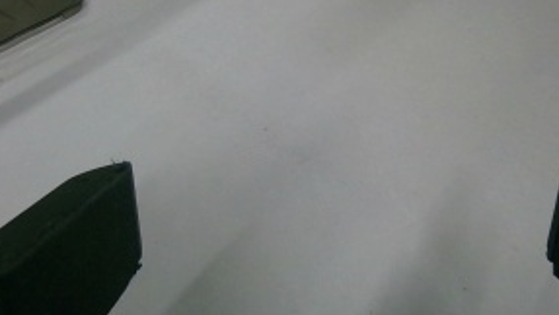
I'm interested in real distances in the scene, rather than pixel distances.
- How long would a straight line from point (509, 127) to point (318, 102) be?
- 76 millimeters
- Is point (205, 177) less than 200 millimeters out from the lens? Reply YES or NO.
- YES
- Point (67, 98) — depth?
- 154 millimeters
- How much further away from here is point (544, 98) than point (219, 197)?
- 37 millimeters
